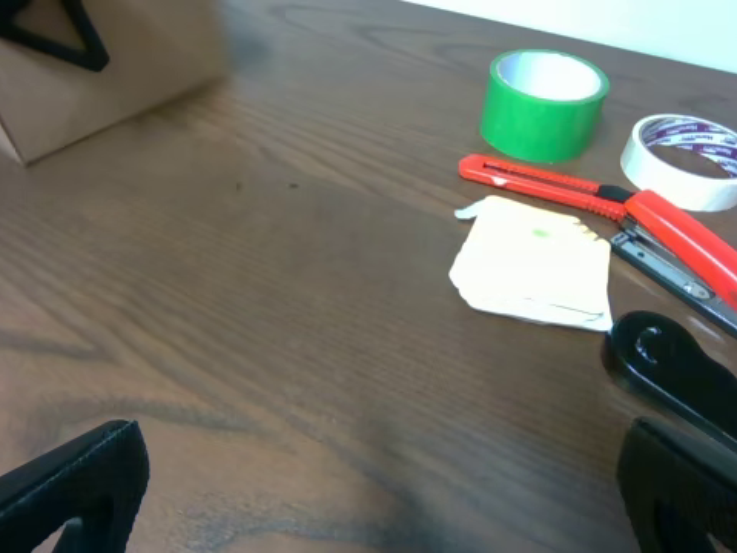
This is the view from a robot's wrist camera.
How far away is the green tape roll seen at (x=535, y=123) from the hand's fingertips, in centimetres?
32 centimetres

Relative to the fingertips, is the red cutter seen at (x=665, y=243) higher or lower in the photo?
Higher

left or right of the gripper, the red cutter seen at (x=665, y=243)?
Right

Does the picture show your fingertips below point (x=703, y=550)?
No

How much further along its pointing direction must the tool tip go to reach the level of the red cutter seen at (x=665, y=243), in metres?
0.19 metres

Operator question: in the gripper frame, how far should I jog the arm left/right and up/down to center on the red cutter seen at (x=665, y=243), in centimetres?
16 centimetres to the right / 3 centimetres down

